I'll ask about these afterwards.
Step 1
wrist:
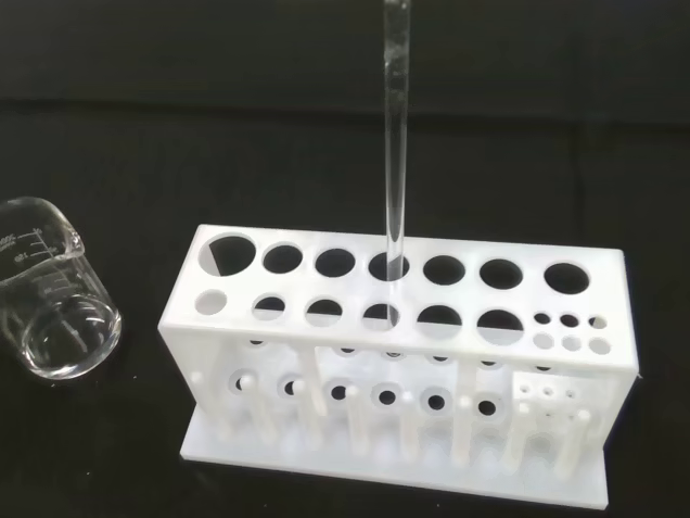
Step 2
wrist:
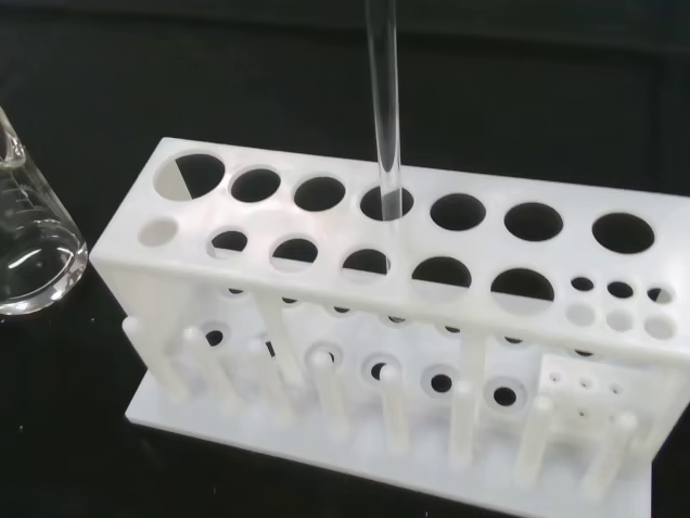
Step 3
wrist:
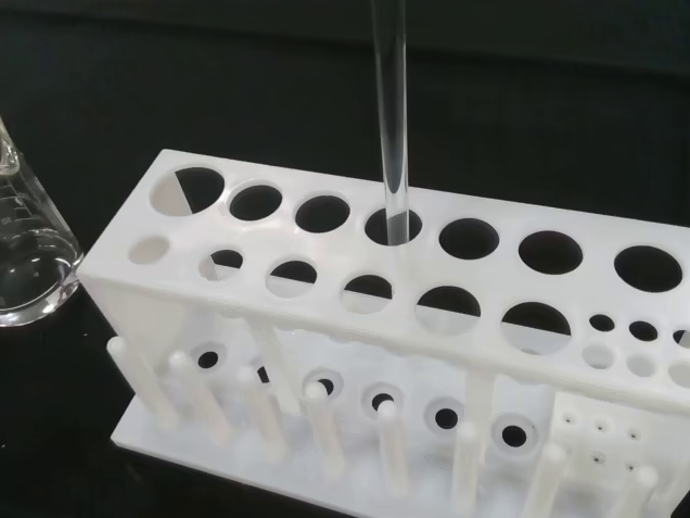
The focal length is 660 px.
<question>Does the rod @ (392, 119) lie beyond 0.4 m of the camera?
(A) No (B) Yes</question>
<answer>A</answer>
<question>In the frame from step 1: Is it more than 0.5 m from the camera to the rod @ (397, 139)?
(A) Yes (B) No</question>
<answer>B</answer>
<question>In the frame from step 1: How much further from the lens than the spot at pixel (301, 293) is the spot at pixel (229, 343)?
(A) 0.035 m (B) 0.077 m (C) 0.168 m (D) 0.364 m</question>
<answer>B</answer>
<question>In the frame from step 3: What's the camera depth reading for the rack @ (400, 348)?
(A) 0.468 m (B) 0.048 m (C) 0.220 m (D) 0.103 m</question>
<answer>C</answer>
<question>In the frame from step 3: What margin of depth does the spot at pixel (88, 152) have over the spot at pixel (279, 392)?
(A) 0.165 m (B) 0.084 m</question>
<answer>A</answer>
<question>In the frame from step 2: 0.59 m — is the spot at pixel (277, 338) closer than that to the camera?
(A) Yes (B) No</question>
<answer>A</answer>
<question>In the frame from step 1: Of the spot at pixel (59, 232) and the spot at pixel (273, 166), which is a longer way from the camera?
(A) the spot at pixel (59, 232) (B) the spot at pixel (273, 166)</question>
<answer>B</answer>
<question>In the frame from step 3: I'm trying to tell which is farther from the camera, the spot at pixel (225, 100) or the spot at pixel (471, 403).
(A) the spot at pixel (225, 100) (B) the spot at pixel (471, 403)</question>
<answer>A</answer>
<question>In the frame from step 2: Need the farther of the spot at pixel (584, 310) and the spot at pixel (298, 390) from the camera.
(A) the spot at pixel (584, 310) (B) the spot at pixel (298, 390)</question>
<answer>B</answer>
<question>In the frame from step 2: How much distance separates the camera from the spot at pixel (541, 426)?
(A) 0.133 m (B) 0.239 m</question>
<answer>B</answer>
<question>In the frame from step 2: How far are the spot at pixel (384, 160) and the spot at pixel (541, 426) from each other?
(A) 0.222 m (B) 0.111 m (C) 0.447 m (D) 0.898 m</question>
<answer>B</answer>
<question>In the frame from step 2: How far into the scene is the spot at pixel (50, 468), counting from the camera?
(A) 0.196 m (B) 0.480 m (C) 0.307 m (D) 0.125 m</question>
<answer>C</answer>
